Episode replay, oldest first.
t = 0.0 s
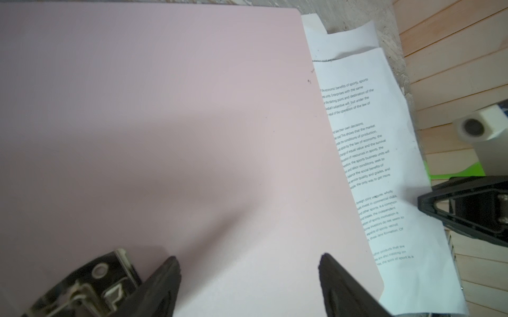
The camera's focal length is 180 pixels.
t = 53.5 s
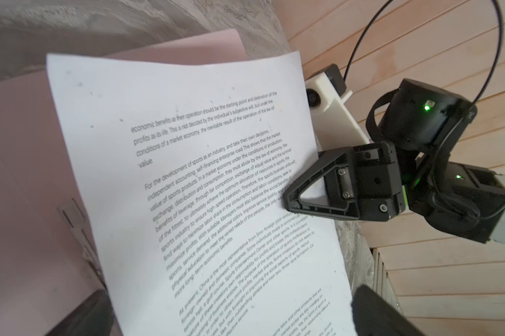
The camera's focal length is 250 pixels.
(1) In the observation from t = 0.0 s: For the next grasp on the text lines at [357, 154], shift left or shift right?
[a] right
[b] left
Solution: a
